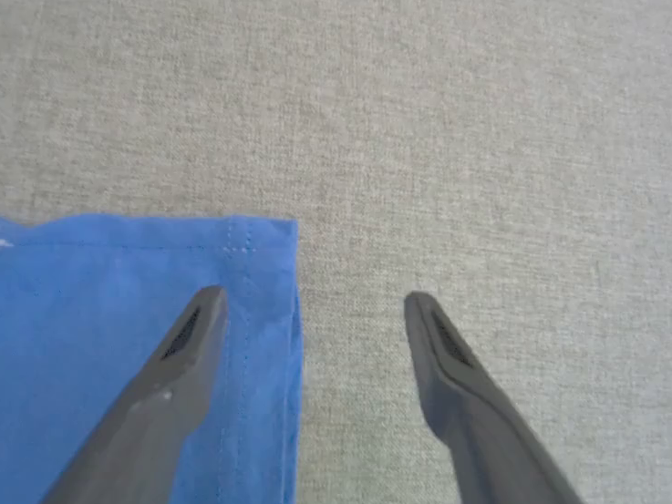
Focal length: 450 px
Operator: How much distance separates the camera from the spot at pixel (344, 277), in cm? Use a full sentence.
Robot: Relative to the camera, the spot at pixel (344, 277) sits at a depth of 13.7 cm.
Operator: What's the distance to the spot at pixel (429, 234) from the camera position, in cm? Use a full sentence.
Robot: In this image, the depth of the spot at pixel (429, 234) is roughly 14.8 cm.
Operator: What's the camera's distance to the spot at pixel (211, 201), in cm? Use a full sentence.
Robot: In camera coordinates, the spot at pixel (211, 201) has a depth of 13.1 cm.
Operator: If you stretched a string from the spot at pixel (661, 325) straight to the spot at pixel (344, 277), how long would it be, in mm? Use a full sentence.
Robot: The real-world distance between the spot at pixel (661, 325) and the spot at pixel (344, 277) is approximately 119 mm.
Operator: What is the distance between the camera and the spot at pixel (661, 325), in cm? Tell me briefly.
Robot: The depth of the spot at pixel (661, 325) is 16.8 cm.
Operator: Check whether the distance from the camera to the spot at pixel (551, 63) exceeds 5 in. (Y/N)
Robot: Y
